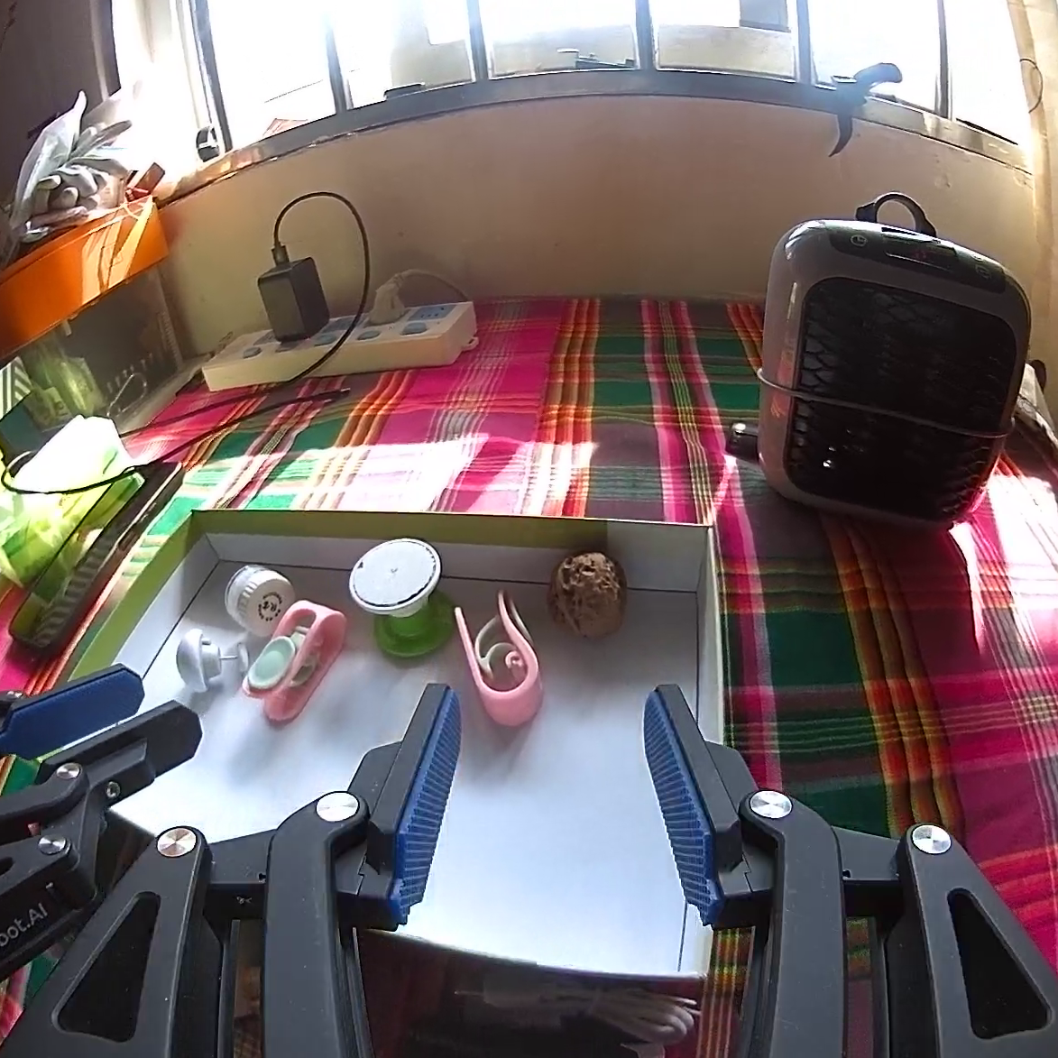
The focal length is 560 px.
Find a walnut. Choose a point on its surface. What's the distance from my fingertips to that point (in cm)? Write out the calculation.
Where the fingertips would meet: at (551, 713), depth ≈ 12.9 cm
Walnut: at (588, 584), depth ≈ 18.5 cm
Ahead = object depth − fingertip depth = 18.5 − 12.9 = 5.6 cm
Right of the fingertips ≈ 1.3 cm
Down from the fingertips ≈ -2.9 cm
Straight-line distance = √(ahead² + right² + down²) = √(5.6² + 1.3² + (-2.9)²) = 6.4 cm
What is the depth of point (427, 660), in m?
0.201
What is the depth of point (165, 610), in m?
0.216
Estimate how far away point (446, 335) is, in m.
0.375
